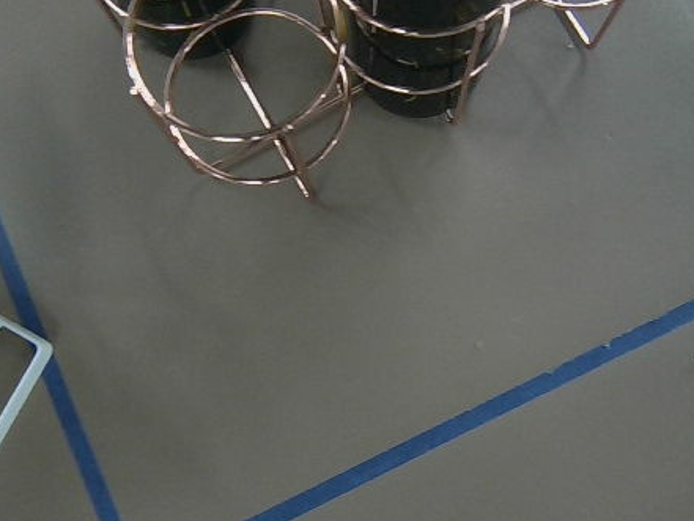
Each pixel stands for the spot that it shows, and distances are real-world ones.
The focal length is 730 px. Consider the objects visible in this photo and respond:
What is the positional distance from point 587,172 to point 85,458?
30.3 cm

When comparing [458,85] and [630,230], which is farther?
[630,230]

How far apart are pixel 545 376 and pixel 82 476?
24.2cm

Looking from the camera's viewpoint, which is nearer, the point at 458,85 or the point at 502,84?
the point at 458,85

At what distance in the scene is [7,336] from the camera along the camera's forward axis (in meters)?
0.387

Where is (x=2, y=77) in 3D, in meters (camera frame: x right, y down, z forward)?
(-0.190, -0.101, 0.413)

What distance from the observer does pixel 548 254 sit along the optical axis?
15.20 inches

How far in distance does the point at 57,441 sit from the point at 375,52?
0.821 ft

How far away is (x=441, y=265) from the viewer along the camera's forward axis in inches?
15.23

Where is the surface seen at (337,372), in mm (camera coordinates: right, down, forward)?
(-5, 58, 379)

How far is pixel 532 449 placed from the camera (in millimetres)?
368

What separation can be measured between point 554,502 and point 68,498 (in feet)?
0.805

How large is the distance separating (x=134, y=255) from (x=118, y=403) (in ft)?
0.254

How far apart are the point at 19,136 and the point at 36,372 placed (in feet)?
0.423

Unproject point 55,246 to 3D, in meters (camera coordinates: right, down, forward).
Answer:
(-0.154, -0.007, 0.395)

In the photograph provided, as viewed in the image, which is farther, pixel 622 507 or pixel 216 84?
pixel 216 84

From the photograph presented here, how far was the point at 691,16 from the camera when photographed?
1.336 ft

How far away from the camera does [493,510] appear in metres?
0.364

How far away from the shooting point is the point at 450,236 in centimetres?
38.9

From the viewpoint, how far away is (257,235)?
39.3 centimetres

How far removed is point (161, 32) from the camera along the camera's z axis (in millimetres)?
374
